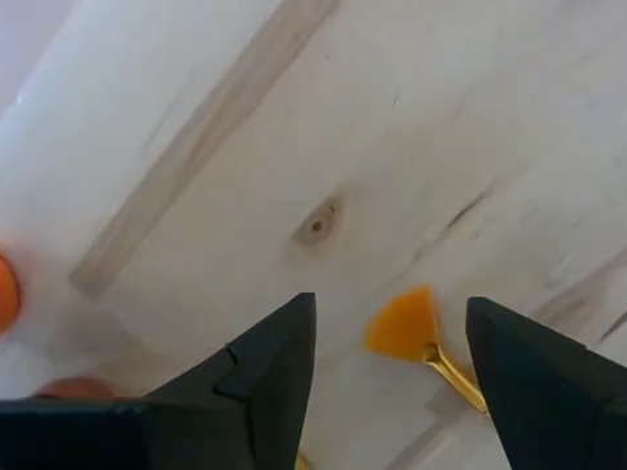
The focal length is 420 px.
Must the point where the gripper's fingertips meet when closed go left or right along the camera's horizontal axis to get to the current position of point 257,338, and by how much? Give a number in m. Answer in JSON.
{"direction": "left", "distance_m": 0.031}

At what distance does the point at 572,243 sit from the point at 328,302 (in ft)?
0.24

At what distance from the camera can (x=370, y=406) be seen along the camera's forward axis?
0.13 metres

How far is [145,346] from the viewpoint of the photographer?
0.14 meters

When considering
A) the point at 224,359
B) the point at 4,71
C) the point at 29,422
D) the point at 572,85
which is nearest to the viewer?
the point at 29,422

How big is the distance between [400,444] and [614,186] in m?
0.10

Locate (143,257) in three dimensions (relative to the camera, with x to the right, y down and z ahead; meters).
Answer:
(-0.052, 0.007, 0.134)

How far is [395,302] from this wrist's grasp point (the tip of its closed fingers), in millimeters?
16

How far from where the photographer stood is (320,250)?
12.5 centimetres

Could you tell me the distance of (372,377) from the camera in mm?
128

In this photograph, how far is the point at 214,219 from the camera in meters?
0.13

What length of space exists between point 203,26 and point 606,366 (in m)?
0.12

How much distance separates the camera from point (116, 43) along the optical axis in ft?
0.41

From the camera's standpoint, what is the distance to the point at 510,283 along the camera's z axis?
0.383ft

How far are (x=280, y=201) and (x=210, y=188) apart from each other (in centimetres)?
2.1

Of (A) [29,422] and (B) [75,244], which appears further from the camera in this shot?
(B) [75,244]

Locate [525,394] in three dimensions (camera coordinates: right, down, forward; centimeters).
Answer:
(3.9, 2.9, 7.3)

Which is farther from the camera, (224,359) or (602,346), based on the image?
(602,346)

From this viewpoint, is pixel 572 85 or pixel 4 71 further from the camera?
pixel 4 71

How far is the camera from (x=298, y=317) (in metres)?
0.09

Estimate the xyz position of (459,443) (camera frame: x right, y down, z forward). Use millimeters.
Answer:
(46, 65, 127)

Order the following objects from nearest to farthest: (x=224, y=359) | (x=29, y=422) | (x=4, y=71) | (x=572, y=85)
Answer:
1. (x=29, y=422)
2. (x=224, y=359)
3. (x=572, y=85)
4. (x=4, y=71)

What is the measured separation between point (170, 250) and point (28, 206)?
0.05 m

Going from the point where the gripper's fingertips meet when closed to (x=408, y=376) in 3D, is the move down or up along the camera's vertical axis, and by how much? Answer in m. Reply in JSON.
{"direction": "down", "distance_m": 0.023}

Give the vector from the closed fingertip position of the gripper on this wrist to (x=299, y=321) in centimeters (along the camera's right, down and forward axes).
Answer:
(-2.3, -0.2, -1.9)

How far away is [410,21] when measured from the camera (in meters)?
0.11

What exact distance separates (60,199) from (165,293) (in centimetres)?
4.2
